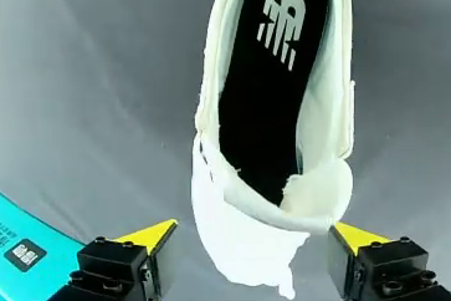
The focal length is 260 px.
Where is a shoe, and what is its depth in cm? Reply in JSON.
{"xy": [273, 117], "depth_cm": 19.0}
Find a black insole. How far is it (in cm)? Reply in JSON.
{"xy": [285, 5], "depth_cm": 16.9}
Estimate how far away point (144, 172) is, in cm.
25.3
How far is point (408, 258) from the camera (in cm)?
6.3
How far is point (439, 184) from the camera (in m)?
0.22
